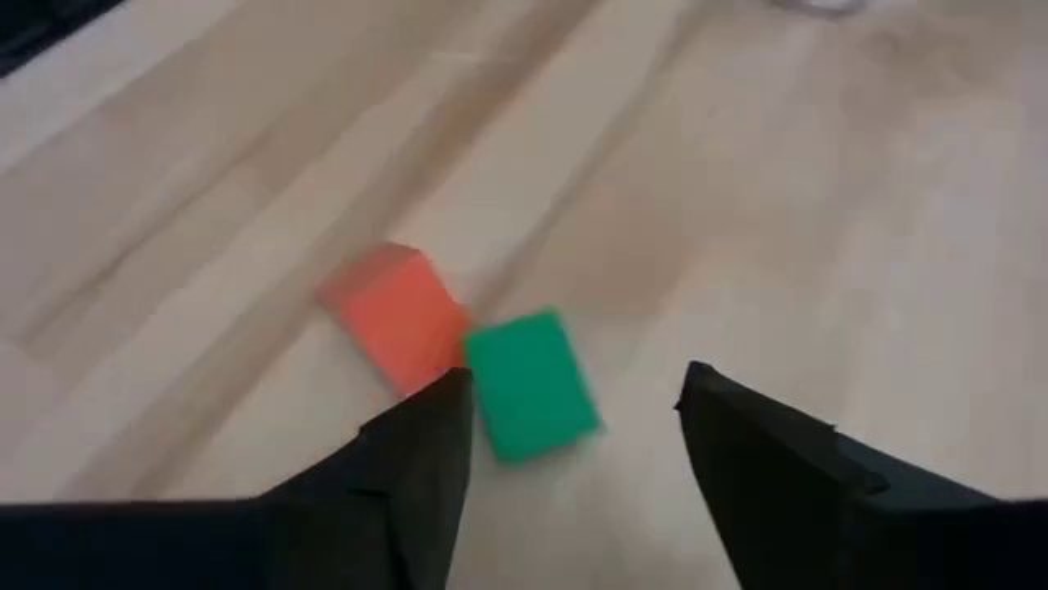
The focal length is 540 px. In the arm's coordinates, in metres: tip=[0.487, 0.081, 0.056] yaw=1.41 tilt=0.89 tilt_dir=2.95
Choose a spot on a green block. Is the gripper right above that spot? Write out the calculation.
Green block: pixel (528, 389)
Where the gripper would land: (563, 439)
Error right in the image ≈ -0.009 m
Error up in the image ≈ 0.013 m
Image right, in the arm's axes = (cos(yaw), sin(yaw)) = (cos(1.41), sin(1.41)) = (0.160, 0.987)
Image up, in the arm's axes = (-sin(yaw), cos(yaw)) = (-0.987, 0.160)
Move = error right × image right + error up × image up = -0.009 × (0.160, 0.987) + 0.013 × (-0.987, 0.160) = (-0.014, -0.007) m
Goal = tip + move = (0.487, 0.081) + (-0.014, -0.007) = (0.473, 0.074) m
Distance to move = √((-0.014)² + (-0.007)²) = 0.016 m
Lined up (within 0.02 m)? 0.016 < 0.02, so yes
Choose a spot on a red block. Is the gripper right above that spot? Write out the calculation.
Red block: pixel (395, 312)
Where the gripper would land: (563, 439)
Error right in the image ≈ -0.047 m
Error up in the image ≈ 0.034 m
Image right, in the arm's axes = (cos(yaw), sin(yaw)) = (cos(1.41), sin(1.41)) = (0.160, 0.987)
Image up, in the arm's axes = (-sin(yaw), cos(yaw)) = (-0.987, 0.160)
Move = error right × image right + error up × image up = -0.047 × (0.160, 0.987) + 0.034 × (-0.987, 0.160) = (-0.041, -0.041) m
Goal = tip + move = (0.487, 0.081) + (-0.041, -0.041) = (0.446, 0.040) m
Distance to move = √((-0.041)² + (-0.041)²) = 0.058 m
Lined up (within 0.02 m)? 0.058 ≥ 0.02, so no
